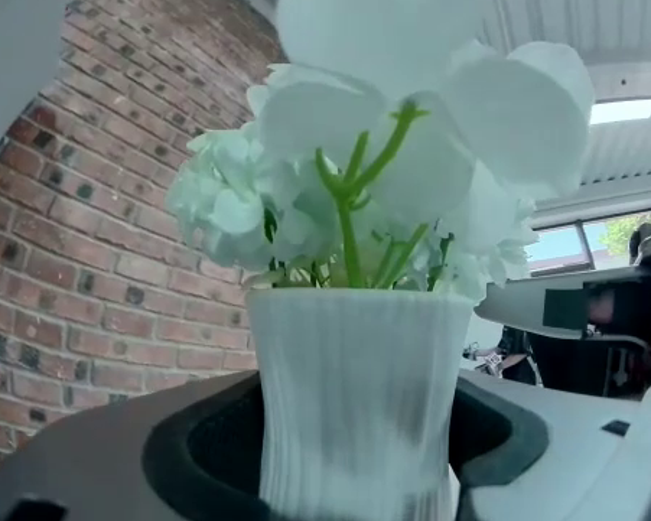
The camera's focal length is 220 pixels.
[request] Find the distance between the white ribbed vase near <355, 445> and the surface at <328, 370>. [cm]
[reply] 3.1
[request] Say the depth of the white ribbed vase near <355, 445>. [cm]
[reply] 6.0
[request] I want the one farther from the camera, the surface at <376, 352> or the surface at <173, 241>.
[reply] surface at <173, 241>
[request] What's the front-to-back distance from the surface at <328, 370> to the surface at <516, 298>, relative to the camera, in cm?
[reply] 3.9
[request] The surface at <261, 332>: less than 5 centimetres from camera?
[reply] no
[request] Next, the distance between the surface at <516, 298> and the surface at <440, 326>. [cm]
[reply] 8.7
[request] Work out how far the surface at <440, 326> is from the camera's viewpoint. [cm]
[reply] 5.9
[request] 3.2 centimetres — is the surface at <312, 432> closer than that to the camera?
[reply] no
